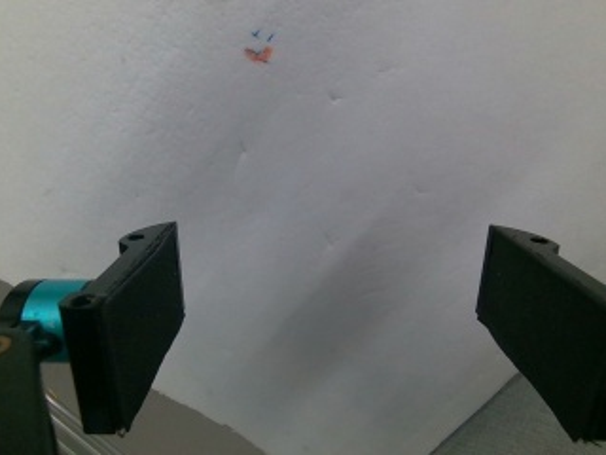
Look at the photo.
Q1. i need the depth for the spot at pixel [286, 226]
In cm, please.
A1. about 13.0 centimetres

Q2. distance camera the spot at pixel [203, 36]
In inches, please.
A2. about 4.8 inches

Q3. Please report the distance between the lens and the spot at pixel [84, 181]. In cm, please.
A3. about 13.4 centimetres

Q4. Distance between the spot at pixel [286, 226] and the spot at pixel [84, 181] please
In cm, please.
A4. about 6.9 centimetres

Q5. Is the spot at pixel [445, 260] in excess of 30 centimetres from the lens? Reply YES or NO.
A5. NO

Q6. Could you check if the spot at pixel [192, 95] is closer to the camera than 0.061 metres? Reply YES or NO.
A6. NO

